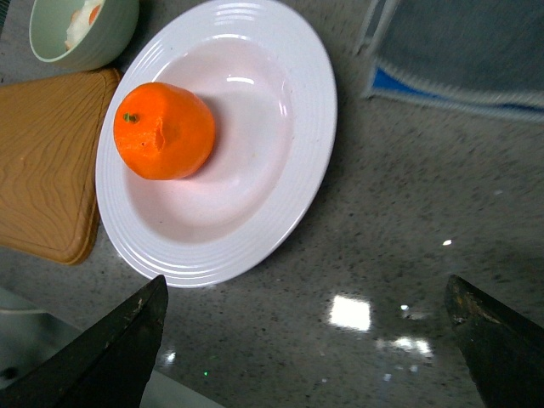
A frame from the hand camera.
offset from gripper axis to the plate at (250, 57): 2.6 centimeters left; 4.0 centimeters up.
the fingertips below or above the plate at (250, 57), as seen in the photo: Below.
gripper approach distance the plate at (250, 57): 20.9 centimeters.
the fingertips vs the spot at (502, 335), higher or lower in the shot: Higher.
